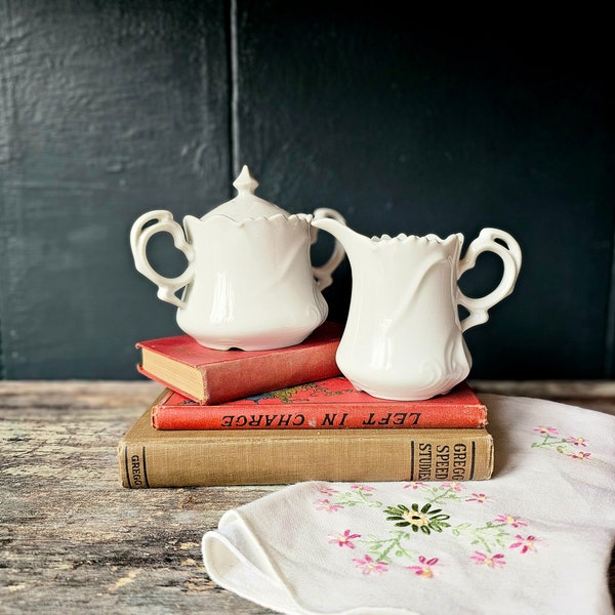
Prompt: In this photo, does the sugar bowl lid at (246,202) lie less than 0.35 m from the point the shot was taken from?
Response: No

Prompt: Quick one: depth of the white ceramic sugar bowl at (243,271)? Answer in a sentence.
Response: Along the camera's viewing axis, the white ceramic sugar bowl at (243,271) is 0.534 m out.

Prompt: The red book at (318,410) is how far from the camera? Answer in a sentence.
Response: The depth of the red book at (318,410) is 0.505 m.

